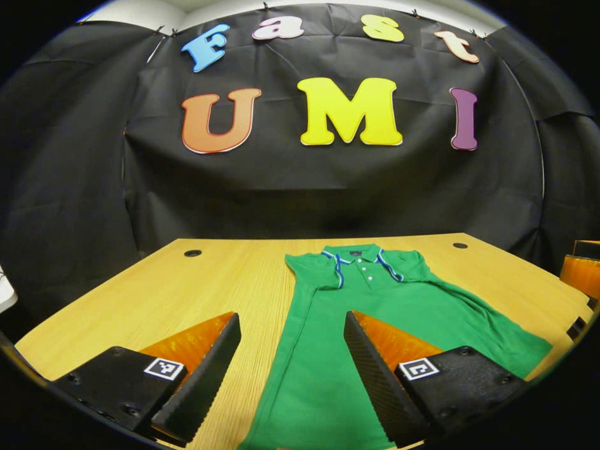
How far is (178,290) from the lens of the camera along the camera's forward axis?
13.09 inches

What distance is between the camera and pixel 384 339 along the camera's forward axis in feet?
0.310

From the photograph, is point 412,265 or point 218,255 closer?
point 412,265

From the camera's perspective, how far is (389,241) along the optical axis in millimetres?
578

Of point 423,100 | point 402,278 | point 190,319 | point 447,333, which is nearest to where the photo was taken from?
point 447,333

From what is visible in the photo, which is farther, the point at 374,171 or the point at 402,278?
the point at 374,171

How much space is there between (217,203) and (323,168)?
1.236 ft

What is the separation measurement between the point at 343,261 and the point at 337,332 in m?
0.224

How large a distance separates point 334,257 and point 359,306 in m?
0.177

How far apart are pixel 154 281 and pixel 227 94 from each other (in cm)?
69.6

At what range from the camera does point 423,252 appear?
0.471 metres

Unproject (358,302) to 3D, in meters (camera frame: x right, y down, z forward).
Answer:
(0.096, 0.144, 0.304)

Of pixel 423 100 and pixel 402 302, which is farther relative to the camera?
pixel 423 100

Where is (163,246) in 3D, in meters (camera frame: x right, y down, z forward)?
(-0.579, 0.101, 0.719)

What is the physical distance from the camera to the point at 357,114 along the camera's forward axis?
521 millimetres

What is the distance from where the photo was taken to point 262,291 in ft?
1.149

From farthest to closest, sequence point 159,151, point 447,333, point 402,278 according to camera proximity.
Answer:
point 159,151
point 402,278
point 447,333

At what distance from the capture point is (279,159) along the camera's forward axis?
59.0cm

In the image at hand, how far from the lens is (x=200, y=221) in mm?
684

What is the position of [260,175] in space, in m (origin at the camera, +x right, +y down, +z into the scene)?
(-0.121, -0.177, 0.610)

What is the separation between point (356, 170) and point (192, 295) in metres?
0.564

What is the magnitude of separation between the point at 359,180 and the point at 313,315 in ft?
1.534

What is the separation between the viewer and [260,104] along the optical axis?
0.547 meters
